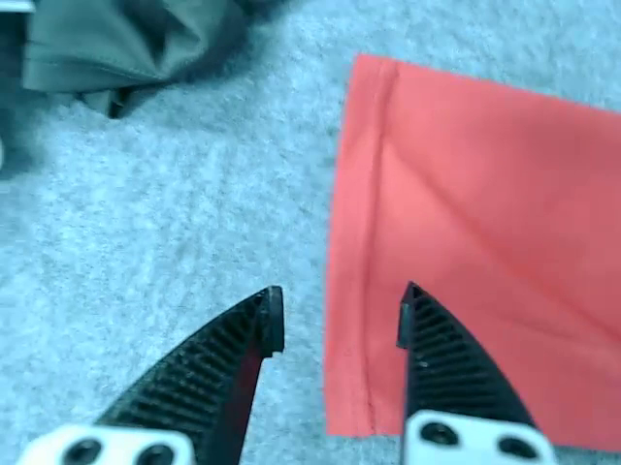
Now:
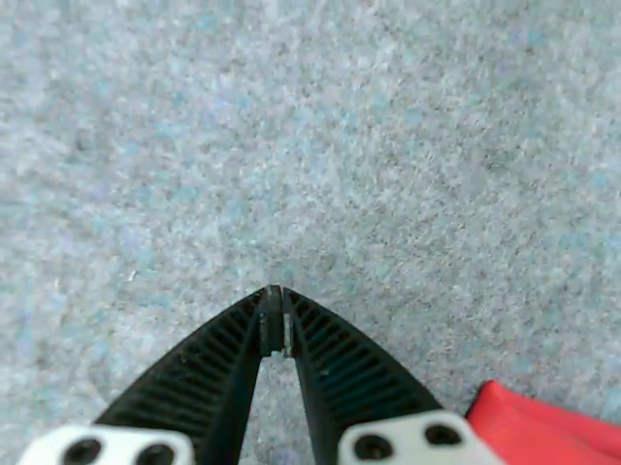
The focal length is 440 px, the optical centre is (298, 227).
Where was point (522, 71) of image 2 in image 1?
out of view
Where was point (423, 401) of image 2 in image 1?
on the gripper
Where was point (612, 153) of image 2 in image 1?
out of view
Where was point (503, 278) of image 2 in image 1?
out of view
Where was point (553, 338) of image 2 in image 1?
out of view
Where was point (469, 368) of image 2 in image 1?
out of view
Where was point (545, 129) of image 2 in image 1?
out of view
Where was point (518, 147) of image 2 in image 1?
out of view
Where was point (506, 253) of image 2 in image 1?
out of view
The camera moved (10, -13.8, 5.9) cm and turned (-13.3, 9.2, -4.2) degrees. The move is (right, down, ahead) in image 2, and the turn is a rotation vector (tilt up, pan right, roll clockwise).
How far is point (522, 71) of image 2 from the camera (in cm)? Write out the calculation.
Match in image 1: out of view, so can't triangulate
Estimated depth ≈ 12.6 cm
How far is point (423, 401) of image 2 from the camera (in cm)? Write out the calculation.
Match in image 1: it moves with the camera, so can't triangulate
Estimated depth ≈ 8.4 cm
